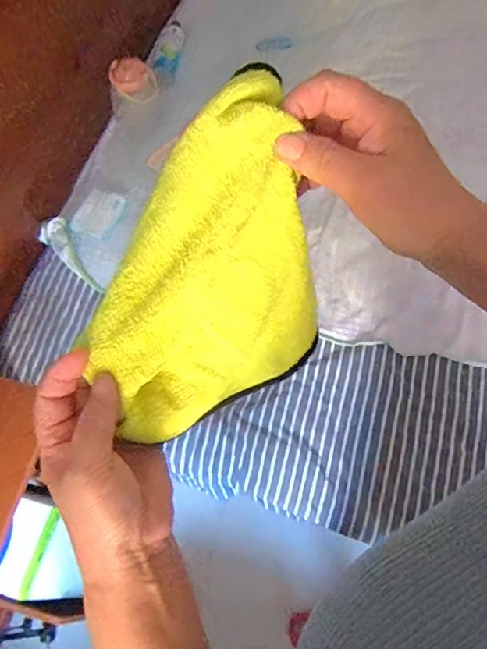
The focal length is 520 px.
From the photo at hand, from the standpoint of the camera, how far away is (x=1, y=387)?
95.1cm

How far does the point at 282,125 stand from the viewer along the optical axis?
294mm

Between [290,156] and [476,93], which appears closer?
[290,156]

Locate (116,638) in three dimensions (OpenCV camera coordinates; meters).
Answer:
(-0.076, 0.188, 0.309)

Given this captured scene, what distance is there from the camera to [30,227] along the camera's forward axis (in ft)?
4.224

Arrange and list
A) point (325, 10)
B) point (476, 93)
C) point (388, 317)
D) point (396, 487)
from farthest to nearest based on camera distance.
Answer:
point (325, 10) > point (476, 93) > point (388, 317) > point (396, 487)

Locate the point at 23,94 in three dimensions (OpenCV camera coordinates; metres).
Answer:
(-0.548, -0.574, 1.287)

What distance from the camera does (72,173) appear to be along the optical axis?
1.433 metres

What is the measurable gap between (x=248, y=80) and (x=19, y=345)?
959mm

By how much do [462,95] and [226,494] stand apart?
1115 millimetres

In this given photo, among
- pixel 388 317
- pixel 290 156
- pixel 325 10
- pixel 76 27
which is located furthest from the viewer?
pixel 325 10

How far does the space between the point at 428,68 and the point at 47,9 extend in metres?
0.992

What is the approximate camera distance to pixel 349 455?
0.930 meters

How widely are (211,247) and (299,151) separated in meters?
0.076

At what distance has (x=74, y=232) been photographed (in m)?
1.169

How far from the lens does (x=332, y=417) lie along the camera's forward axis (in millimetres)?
957

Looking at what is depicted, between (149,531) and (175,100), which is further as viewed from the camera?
(175,100)

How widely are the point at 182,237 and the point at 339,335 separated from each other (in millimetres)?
750

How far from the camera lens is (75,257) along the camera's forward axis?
1.140 m

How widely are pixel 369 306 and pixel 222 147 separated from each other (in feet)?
2.556

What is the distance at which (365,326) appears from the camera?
1.028 metres

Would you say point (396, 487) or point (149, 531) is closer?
point (149, 531)

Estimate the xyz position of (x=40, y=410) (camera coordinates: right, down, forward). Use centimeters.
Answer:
(-12.9, 5.5, 32.8)
